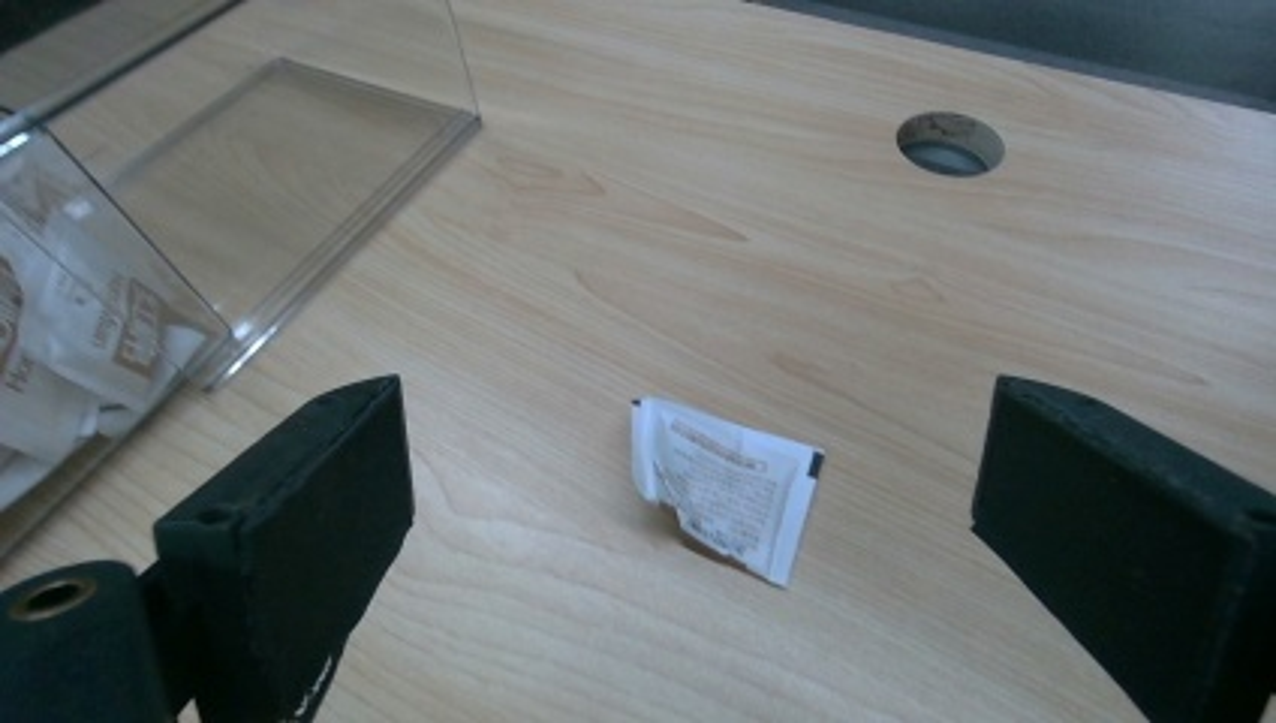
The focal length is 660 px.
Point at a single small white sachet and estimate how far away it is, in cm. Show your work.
Pixel: (723, 486)
Edge pixels: (629, 461), (803, 519)
Size in pixels = sqrt((803 - 629)^2 + (519 - 461)^2) = 183 px
Physical size: about 6.0 cm
Distance from the camera = focal length * physical size / size in pixels = 660 * 6.0 / 183 = 21.6 cm
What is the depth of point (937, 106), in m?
0.33
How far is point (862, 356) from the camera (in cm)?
24.8
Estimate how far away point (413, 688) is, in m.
0.19
